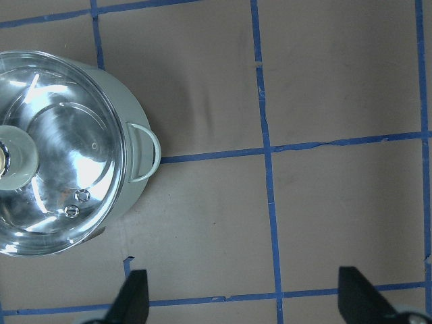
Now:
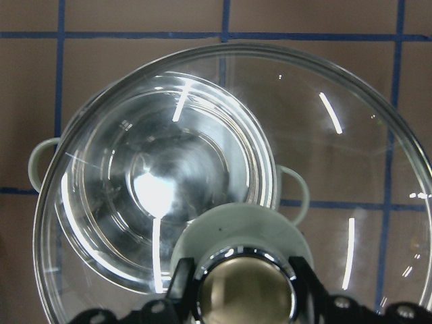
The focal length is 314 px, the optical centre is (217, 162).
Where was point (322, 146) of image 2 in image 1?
[199, 102]
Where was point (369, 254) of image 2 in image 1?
[257, 194]
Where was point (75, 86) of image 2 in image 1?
out of view
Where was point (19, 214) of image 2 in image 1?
out of view
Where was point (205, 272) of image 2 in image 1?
moved
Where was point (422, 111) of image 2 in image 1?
[284, 56]
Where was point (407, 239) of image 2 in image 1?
[288, 175]
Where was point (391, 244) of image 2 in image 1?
[274, 181]
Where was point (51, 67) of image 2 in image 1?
out of view
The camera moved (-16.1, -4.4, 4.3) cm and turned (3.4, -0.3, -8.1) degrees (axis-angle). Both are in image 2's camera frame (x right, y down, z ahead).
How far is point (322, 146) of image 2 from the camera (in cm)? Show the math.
Match in image 1: (199, 102)
Lens distortion: small
Without the rotation = (199, 102) rotated by (-3.4, 0.3, 8.1) degrees = (208, 119)
Shift in x = 208 − 322 = -114 px
Pixels from centre = 208 − 217 = -9 px
Depth = (focal length × move right − pixels from centre × move ahead) / shift = (314 × (-16.1) − (-9) × 4.3) / (-114) = (-5055.4 − (-38.7)) / (-114) = -5016.7 / (-114) = 44.0 cm
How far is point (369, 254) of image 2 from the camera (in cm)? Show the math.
Match in image 1: (257, 194)
Lens distortion: small
Without the rotation = (257, 194) rotated by (-3.4, 0.3, 8.1) degrees = (253, 218)
Shift in x = 253 − 369 = -116 px
Pixels from centre = 253 − 217 = 36 px
Depth = (focal length × move right − pixels from centre × move ahead) / shift = (314 × (-16.1) − 36 × 4.3) / (-116) = (-5055.4 − 154.8) / (-116) = -5210.2 / (-116) = 44.9 cm
